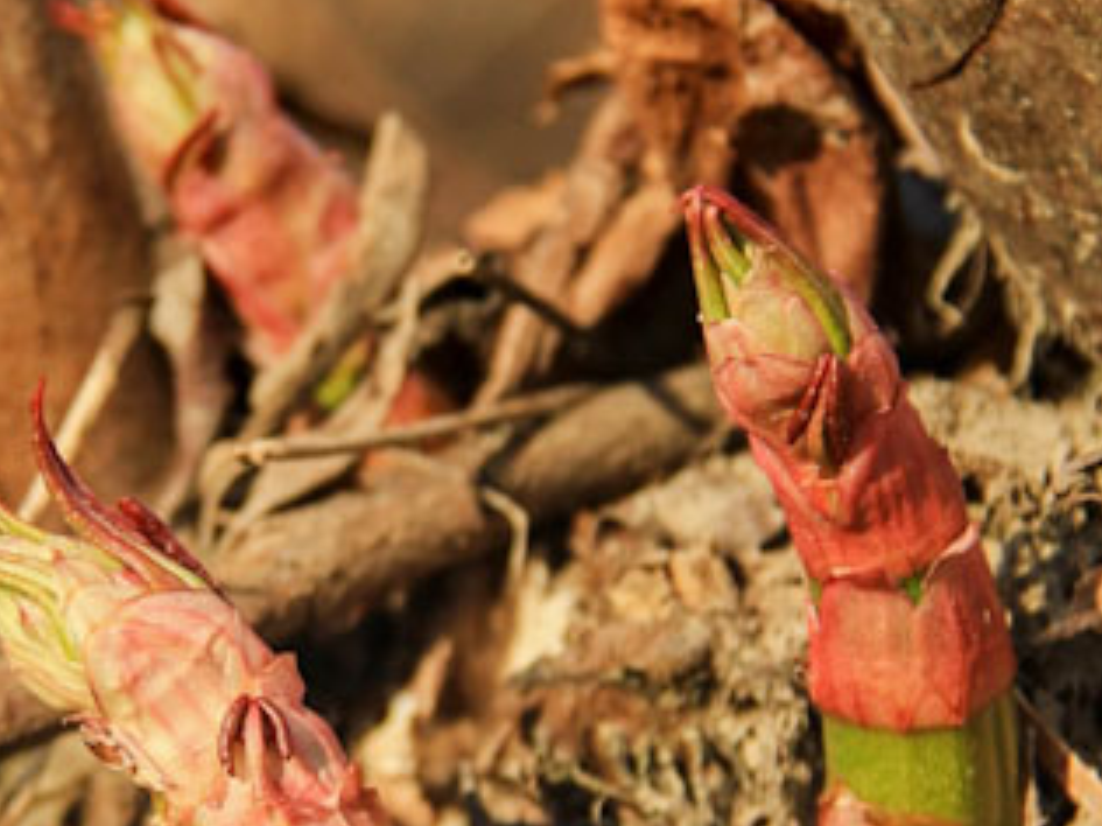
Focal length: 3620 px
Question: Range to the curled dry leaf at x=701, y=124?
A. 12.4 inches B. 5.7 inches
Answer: A

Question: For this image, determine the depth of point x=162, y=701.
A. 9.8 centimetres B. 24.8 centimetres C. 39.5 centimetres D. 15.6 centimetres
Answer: B

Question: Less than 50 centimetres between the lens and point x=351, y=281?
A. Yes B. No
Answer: A

